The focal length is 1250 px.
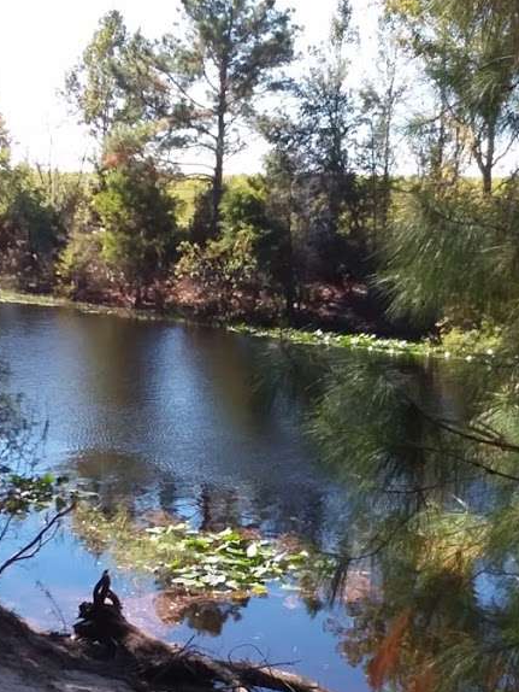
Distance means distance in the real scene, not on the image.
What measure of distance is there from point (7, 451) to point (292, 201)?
2471 cm

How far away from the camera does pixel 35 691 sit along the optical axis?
286 inches

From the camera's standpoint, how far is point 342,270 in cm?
3842

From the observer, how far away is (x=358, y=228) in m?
35.4

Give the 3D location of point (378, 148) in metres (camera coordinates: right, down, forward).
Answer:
(3.21, -5.28, 34.16)

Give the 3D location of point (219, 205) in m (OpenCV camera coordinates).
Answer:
(-1.30, -4.52, 40.84)

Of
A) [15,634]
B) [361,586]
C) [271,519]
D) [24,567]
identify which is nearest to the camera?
[361,586]

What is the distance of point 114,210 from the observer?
41.7 metres

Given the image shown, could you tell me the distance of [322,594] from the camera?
12.0m

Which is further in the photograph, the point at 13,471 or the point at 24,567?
the point at 13,471

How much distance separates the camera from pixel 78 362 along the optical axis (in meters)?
26.3

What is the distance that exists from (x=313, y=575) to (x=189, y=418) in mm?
16655

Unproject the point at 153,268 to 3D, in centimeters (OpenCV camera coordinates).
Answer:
(-354, -257, 4181)

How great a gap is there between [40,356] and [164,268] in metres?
15.9

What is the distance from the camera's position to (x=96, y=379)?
958 inches

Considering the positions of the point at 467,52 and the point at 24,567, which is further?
the point at 24,567

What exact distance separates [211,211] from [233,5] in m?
6.75

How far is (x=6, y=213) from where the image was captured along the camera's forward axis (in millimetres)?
44375

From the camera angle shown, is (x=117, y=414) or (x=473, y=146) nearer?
(x=473, y=146)

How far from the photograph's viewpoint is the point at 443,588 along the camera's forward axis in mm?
4119

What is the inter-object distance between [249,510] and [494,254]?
37.8 ft

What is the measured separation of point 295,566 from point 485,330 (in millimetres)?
8193

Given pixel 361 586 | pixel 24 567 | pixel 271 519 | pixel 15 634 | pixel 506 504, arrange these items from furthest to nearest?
pixel 271 519, pixel 24 567, pixel 15 634, pixel 361 586, pixel 506 504
